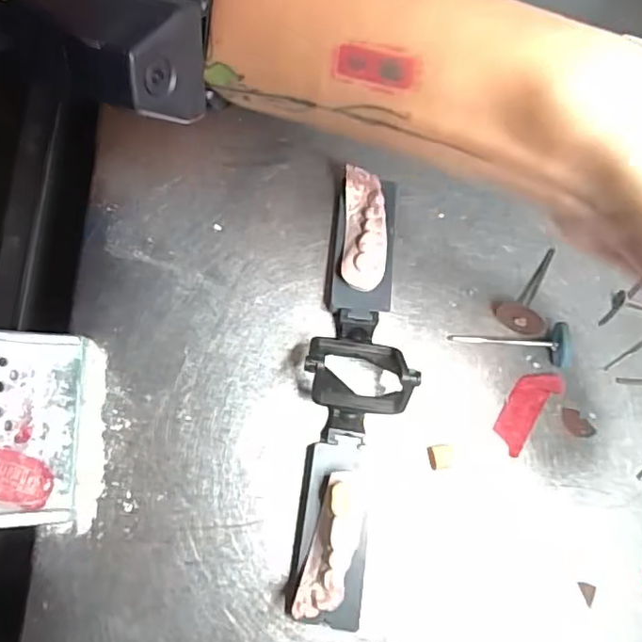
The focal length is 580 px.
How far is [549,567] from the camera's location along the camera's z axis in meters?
0.249

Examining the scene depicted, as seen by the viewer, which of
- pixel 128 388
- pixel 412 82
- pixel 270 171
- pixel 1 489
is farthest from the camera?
pixel 270 171

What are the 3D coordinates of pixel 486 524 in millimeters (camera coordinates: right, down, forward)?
(66, 81, 250)

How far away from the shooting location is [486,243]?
0.276 metres

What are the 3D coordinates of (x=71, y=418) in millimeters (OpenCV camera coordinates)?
(-105, 40, 239)

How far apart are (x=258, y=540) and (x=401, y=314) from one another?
0.368 feet

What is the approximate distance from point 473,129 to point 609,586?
0.198 metres

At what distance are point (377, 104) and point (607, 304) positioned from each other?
0.171m

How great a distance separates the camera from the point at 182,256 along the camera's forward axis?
10.46 inches

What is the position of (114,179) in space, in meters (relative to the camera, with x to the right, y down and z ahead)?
(-0.102, -0.070, 0.273)

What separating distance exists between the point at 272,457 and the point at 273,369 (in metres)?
0.037

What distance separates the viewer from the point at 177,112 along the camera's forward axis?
16.0 cm

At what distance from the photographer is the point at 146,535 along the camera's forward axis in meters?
0.239

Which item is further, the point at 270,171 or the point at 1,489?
the point at 270,171

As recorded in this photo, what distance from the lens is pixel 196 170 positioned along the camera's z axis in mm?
276

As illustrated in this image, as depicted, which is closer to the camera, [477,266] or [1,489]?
[1,489]

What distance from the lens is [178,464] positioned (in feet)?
0.805

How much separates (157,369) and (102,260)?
0.060 m

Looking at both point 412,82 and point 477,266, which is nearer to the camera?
point 412,82

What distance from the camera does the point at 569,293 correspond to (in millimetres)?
274

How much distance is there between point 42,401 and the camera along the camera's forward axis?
0.782 ft

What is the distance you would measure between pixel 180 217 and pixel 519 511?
195 mm

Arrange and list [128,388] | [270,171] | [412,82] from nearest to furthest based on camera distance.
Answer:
[412,82] < [128,388] < [270,171]
